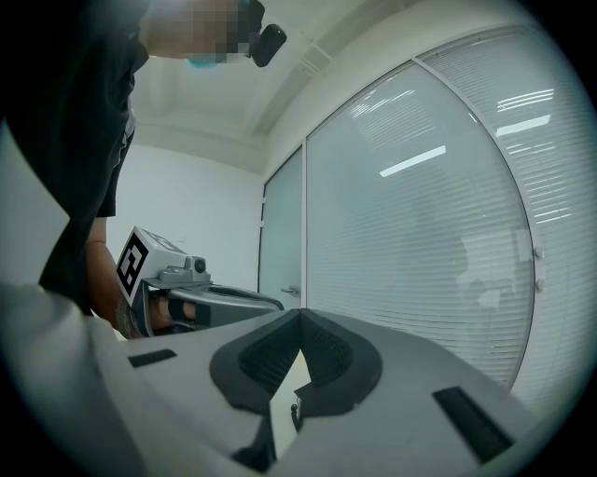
How much more distant from the viewpoint is point column 285, row 226 than point column 314, row 164 in cm?
24 centimeters
How far away does point column 280, row 155 sit from the point where this was shot in cm?
156 centimeters
how far away is point column 283, row 294 from point column 314, row 164
(in cm)
109 centimeters
Depth check: which is nearer the camera, point column 274, row 261 or point column 283, row 294?
point column 283, row 294
Depth estimate for point column 173, row 198, please. (in cm)
126 centimeters
Tell me the distance between the camera and point column 329, row 169. (in cm)
88 centimeters
Estimate how far point column 274, row 261 lies from point column 280, row 155 in the physical scene. (in cm)
125 centimeters
